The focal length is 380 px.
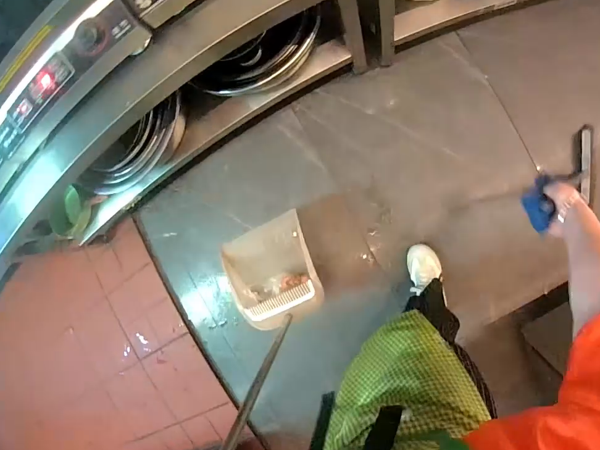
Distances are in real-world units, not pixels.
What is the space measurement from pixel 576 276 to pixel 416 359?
341mm

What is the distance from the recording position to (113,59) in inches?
23.78

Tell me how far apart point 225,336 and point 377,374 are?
772 mm

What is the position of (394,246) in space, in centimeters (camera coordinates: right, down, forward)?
(28.4, 6.4, 111.6)

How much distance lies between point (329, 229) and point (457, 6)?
0.79 metres

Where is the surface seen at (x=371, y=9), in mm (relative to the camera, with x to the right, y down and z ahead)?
(141, -494, 749)

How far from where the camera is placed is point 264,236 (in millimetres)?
1095

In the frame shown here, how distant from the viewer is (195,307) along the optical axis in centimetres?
129.4

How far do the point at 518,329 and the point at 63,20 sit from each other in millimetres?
1472

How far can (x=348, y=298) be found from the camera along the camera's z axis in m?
1.15

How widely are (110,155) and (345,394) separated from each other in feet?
2.67

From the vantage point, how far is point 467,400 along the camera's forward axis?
486mm

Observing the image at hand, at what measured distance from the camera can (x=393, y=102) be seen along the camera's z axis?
3.689 feet

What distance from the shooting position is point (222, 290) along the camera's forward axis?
1284mm

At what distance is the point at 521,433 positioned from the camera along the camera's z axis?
19.4 centimetres

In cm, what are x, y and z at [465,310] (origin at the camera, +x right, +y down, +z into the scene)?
(49.1, 25.0, 103.0)

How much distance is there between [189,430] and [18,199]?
1.09 m

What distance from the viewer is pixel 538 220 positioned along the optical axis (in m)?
0.49
